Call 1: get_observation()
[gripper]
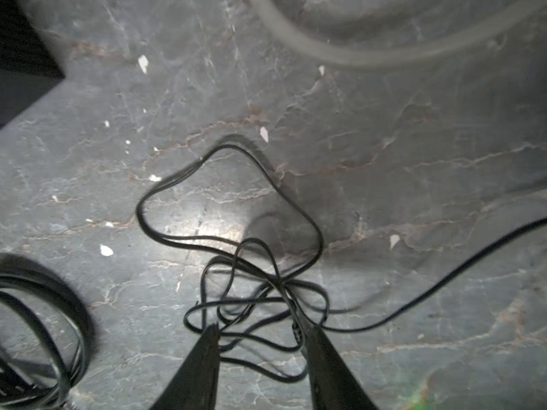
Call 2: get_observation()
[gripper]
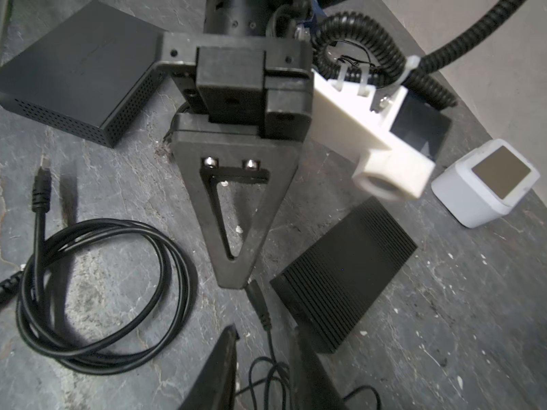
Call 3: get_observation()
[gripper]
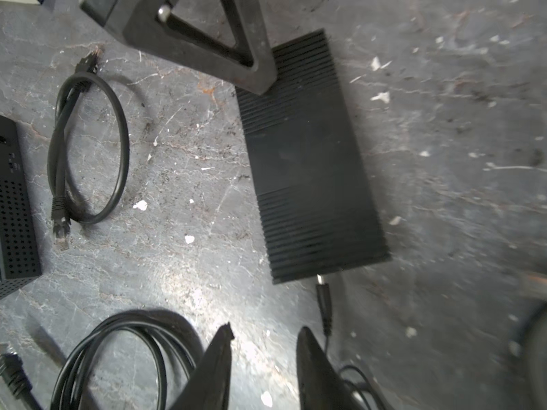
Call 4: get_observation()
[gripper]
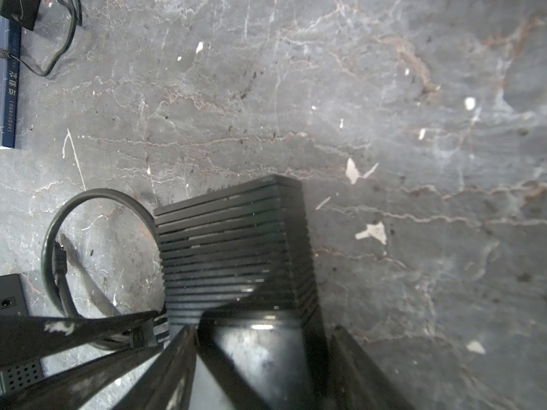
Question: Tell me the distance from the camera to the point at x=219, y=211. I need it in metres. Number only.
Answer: 0.091

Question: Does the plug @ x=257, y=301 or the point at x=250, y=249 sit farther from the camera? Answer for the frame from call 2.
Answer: plug @ x=257, y=301

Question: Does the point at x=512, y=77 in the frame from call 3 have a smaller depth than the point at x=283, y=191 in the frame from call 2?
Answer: No

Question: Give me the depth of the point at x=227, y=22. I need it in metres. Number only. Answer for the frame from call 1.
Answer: 0.090

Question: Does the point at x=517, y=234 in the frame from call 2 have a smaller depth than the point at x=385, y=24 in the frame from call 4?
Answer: No

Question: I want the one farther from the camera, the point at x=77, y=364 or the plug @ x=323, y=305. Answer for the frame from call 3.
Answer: point at x=77, y=364

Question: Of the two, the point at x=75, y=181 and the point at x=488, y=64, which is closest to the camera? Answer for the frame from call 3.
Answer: point at x=488, y=64

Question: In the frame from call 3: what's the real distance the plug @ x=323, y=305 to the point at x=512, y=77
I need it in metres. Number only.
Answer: 0.178

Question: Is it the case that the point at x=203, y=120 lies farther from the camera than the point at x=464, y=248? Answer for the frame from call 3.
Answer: Yes

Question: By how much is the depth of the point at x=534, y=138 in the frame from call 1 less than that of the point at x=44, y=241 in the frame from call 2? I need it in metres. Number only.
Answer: 0.058

